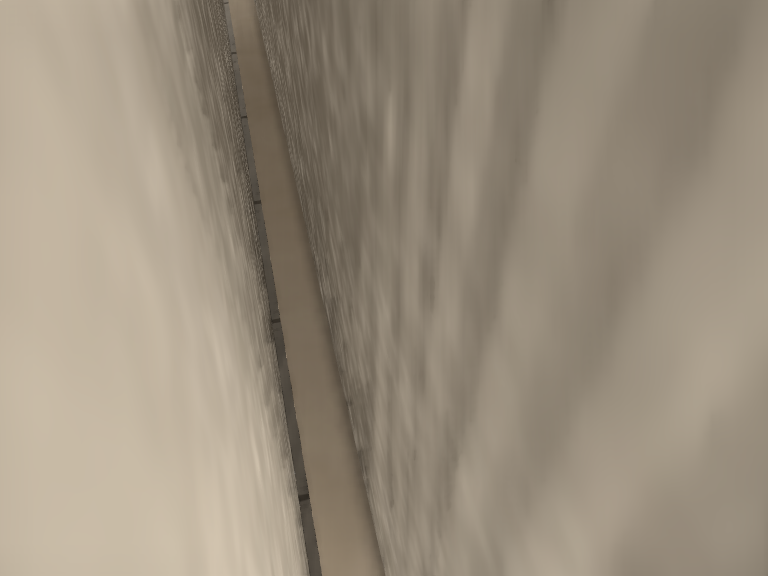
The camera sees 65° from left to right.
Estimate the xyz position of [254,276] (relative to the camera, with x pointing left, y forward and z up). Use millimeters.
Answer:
(278, 1300, 25)

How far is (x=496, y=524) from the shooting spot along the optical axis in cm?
41.1

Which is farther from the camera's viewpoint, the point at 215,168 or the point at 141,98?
the point at 215,168

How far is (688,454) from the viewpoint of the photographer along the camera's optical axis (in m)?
0.187

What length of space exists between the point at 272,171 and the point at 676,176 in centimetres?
227.1

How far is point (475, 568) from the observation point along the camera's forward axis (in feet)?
1.620

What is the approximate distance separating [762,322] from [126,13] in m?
0.330

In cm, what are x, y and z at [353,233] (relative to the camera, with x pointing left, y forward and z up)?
(4.5, 88.6, 8.0)

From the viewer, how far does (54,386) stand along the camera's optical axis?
144 mm

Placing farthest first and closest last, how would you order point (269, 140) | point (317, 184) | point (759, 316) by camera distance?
point (269, 140)
point (317, 184)
point (759, 316)

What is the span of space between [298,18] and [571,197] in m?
1.041

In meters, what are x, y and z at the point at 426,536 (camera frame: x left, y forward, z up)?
(-0.050, 0.710, -0.292)

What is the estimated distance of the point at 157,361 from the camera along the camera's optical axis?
254mm

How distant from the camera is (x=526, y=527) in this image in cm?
35.0

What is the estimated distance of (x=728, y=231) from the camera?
155 millimetres

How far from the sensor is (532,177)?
262 millimetres

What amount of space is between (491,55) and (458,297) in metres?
0.169

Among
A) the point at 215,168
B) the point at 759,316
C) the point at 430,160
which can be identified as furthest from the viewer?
the point at 215,168

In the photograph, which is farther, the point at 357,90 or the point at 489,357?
the point at 357,90

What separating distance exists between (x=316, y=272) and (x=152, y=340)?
68.39 inches

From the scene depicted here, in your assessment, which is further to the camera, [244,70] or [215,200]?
[244,70]

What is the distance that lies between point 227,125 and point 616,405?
119.8 centimetres

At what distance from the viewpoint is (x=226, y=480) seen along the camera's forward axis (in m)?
0.389
